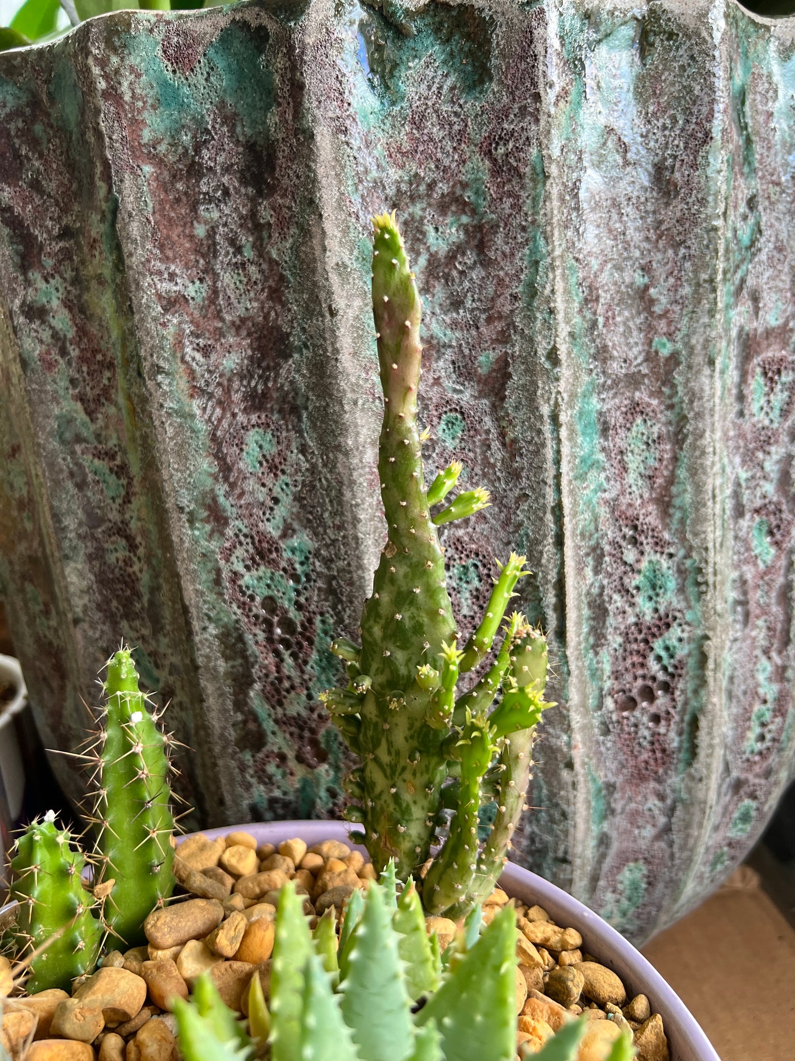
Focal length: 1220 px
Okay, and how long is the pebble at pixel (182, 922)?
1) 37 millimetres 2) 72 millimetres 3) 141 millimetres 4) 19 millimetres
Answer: 4
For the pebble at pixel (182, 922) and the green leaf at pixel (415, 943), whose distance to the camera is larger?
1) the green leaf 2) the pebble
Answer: 2
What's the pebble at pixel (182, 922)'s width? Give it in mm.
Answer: 9 millimetres.
